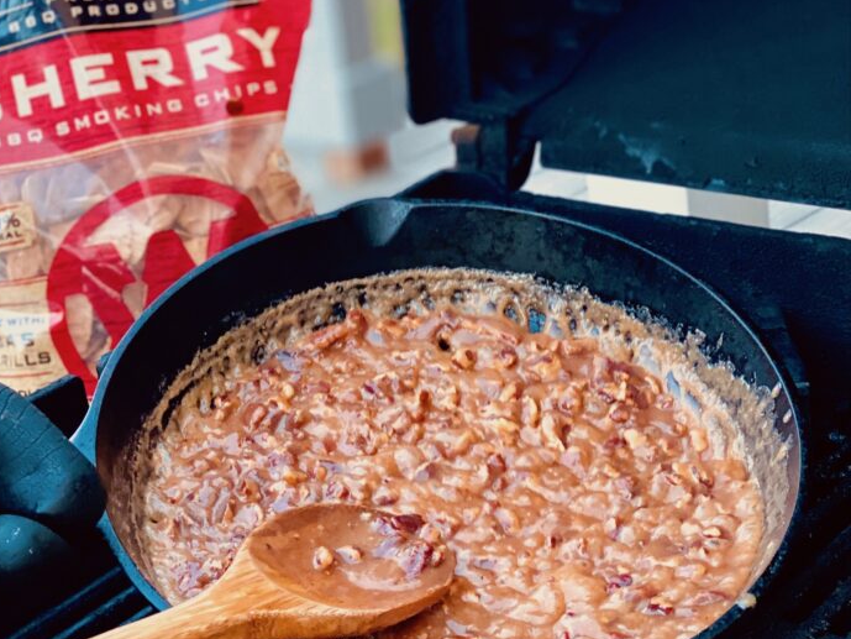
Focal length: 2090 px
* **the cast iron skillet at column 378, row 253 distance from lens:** 81.9 centimetres
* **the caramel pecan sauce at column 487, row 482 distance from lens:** 73.2 centimetres
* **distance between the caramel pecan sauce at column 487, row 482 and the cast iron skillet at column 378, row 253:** 12.4 centimetres
